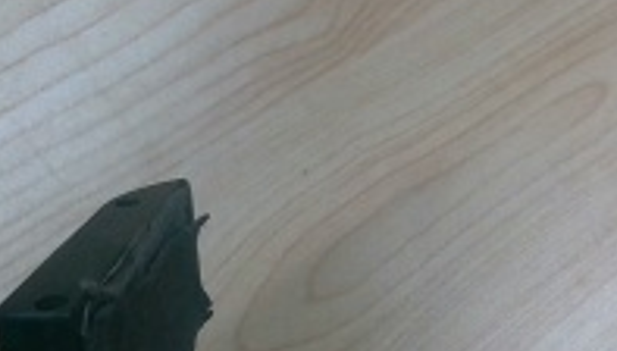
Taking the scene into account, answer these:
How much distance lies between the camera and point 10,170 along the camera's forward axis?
17.6 centimetres

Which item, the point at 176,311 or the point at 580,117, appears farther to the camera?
the point at 580,117

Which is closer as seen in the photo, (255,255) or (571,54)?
(255,255)

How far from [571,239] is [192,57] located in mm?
113

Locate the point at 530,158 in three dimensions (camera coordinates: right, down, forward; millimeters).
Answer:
(62, -5, 184)

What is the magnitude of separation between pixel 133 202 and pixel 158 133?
0.260 ft

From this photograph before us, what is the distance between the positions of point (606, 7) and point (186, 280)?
160mm

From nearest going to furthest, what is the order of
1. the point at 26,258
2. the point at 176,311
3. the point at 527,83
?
the point at 176,311 → the point at 26,258 → the point at 527,83

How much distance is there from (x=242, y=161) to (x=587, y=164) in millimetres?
95

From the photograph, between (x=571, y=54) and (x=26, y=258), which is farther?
(x=571, y=54)

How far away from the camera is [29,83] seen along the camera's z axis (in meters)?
0.182

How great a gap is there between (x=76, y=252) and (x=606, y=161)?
15.0 centimetres

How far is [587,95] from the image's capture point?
19.0 cm

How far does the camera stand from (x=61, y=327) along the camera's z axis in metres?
0.072

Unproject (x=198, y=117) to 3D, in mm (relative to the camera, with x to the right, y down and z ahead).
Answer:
(-28, -15, 182)

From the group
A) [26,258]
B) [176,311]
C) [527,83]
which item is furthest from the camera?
[527,83]

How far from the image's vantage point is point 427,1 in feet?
0.639

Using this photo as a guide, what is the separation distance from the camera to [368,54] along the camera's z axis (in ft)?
0.621

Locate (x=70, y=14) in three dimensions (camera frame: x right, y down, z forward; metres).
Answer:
(-0.061, -0.041, 0.187)

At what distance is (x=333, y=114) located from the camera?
0.184 meters

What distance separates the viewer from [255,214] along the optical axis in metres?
0.176

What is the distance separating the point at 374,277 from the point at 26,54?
0.105 meters

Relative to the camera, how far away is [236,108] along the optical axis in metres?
0.183
